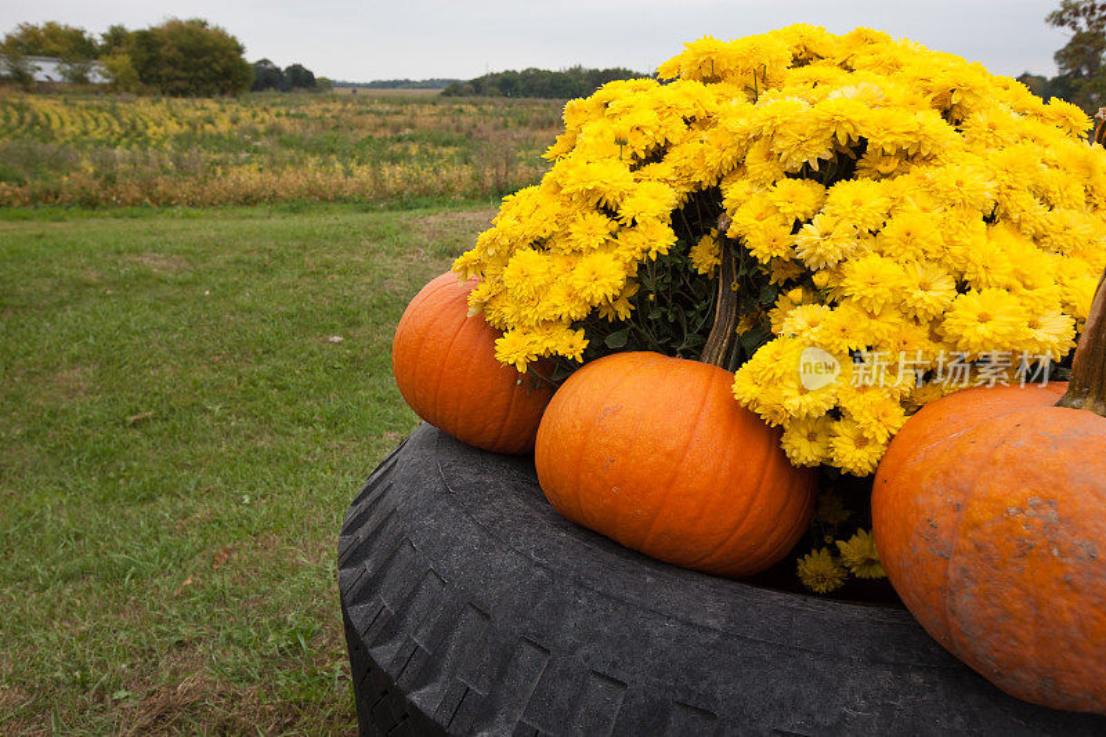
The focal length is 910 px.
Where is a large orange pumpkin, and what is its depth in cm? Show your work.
Location: (671, 463)
Endpoints: (549, 405), (803, 530)
Size in pixels = √((803 - 549)² + (530 - 405)²) = 283 px
Real size ≈ 25.0 cm
Distance = focal length · real size / size in pixels = 910 · 25.0 / 283 = 80.4 cm
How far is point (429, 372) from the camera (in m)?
0.875
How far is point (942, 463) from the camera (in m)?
0.768
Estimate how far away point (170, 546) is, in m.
1.052
